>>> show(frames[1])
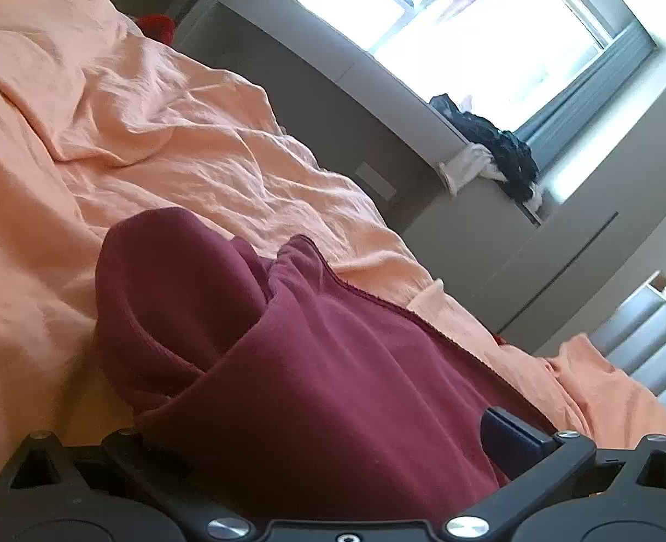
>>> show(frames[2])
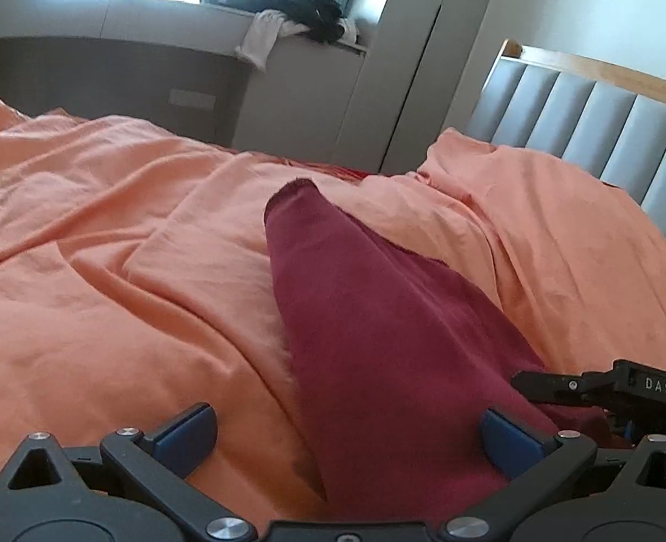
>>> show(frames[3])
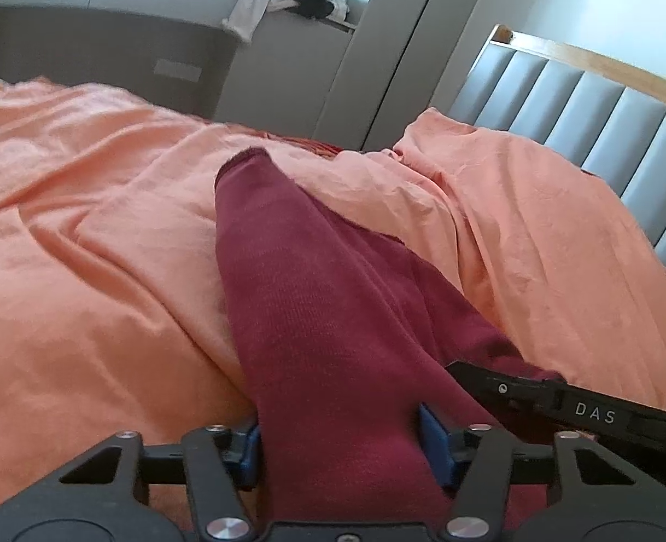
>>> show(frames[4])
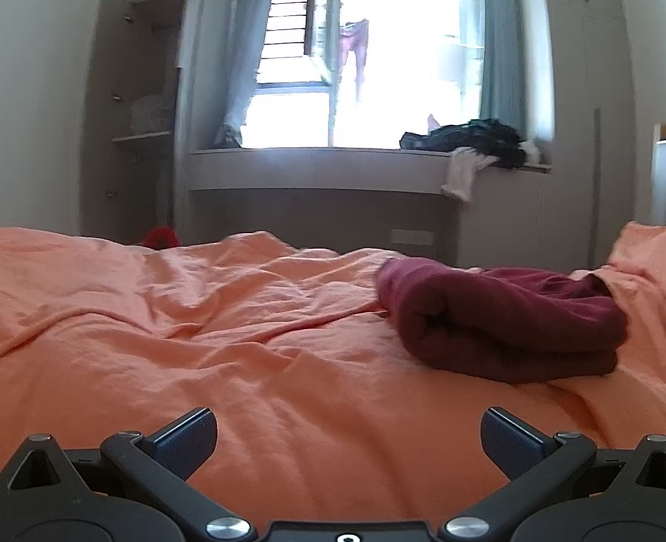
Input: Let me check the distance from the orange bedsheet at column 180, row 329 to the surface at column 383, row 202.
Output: approx 207.4 cm
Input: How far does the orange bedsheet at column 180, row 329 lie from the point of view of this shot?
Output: It's about 48.2 cm away.
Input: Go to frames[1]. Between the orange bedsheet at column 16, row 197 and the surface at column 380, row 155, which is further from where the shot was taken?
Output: The surface at column 380, row 155 is farther.
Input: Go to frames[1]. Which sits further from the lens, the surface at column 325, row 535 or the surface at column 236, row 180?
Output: It's the surface at column 236, row 180.
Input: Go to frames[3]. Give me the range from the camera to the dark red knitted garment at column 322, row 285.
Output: About 15.9 cm.
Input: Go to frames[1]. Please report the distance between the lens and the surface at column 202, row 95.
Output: 55.9 cm from the camera.
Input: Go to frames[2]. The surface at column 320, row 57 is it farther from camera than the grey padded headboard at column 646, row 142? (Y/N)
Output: Y
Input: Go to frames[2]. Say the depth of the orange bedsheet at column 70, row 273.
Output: Maybe 22.2 cm.
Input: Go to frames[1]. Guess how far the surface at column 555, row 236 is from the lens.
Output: I'd say 181.9 cm.
